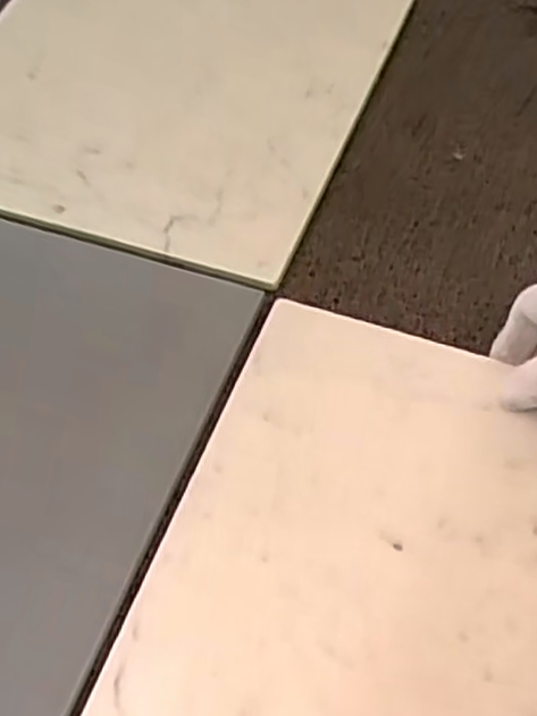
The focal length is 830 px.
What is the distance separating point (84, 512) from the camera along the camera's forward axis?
1.601 ft

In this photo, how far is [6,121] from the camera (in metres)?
0.650

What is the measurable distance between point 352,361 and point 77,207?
22.8 centimetres

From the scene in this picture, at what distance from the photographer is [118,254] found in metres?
0.575

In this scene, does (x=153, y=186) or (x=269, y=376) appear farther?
(x=153, y=186)

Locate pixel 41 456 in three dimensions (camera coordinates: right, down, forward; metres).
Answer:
(-0.137, 0.060, 0.503)

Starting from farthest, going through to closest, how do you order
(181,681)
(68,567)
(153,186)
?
(153,186) → (68,567) → (181,681)

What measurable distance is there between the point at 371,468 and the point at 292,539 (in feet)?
0.209

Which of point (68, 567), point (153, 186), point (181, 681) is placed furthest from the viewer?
point (153, 186)

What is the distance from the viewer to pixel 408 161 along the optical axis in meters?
0.625

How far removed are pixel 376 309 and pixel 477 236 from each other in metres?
0.092

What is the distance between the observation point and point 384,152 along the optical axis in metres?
0.631

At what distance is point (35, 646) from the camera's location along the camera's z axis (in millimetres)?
434

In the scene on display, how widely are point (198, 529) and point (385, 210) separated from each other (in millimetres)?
270

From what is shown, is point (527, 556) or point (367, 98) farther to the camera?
point (367, 98)

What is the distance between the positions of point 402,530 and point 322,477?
5.5 centimetres

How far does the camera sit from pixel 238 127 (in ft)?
2.055

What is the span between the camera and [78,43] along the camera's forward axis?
0.679 metres

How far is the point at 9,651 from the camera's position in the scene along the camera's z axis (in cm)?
43.2

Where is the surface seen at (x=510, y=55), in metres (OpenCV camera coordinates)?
(0.188, -0.232, 0.671)

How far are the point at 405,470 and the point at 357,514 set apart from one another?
0.040m

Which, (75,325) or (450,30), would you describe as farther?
(450,30)

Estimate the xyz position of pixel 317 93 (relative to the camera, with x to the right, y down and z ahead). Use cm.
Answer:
(3.7, -19.4, 64.8)
